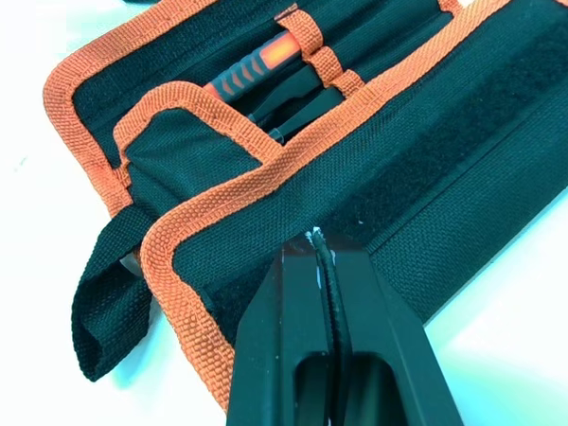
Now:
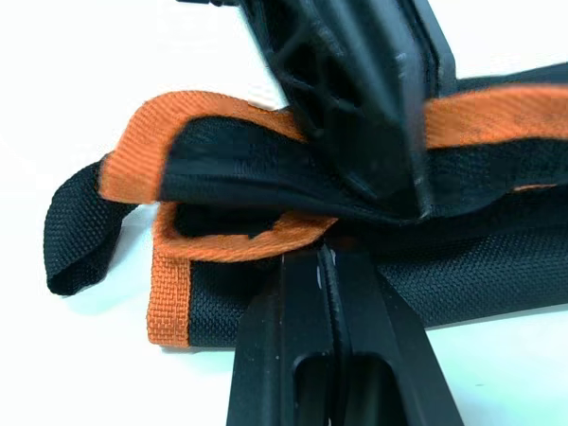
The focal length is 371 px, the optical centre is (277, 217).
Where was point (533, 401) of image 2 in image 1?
[513, 294]
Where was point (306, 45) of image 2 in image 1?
moved
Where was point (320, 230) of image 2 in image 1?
moved
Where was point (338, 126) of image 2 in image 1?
moved
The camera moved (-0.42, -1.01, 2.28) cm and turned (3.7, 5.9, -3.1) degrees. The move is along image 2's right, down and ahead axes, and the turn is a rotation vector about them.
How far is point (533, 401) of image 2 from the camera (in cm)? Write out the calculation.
Match in image 1: (513, 294)
Lens distortion: small
With the camera's turn undone = (513, 294) rotated by (-3.7, -5.9, 3.1) degrees = (461, 325)
Shift in y = 325 - 401 = -76 px
Pixels from centre = 325 - 217 = 108 px
Depth = (focal length * move down - pixels from centre * move ahead) / shift = (371 * (-1.01) - 108 * 2.28) / (-76) = (-374.71 - 246.24) / (-76) = -620.95 / (-76) = 8.2 cm
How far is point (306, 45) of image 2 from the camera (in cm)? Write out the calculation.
Match in image 1: it moved, so can't triangulate
Depth ≈ 6.3 cm
